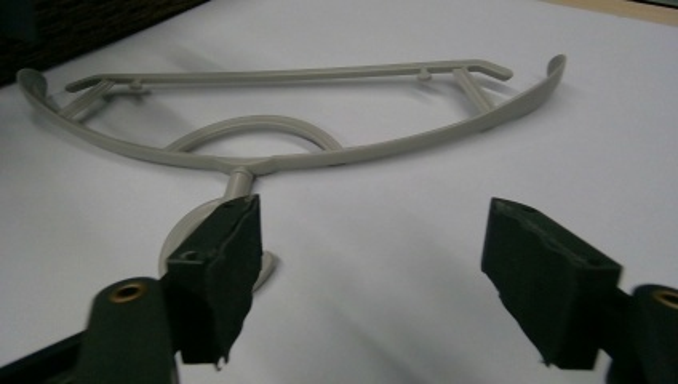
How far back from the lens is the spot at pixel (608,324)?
Around 2.6 in.
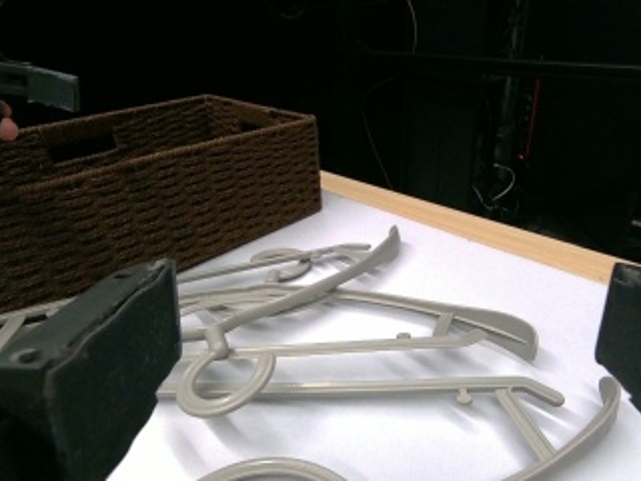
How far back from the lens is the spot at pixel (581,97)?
Around 53.9 in.
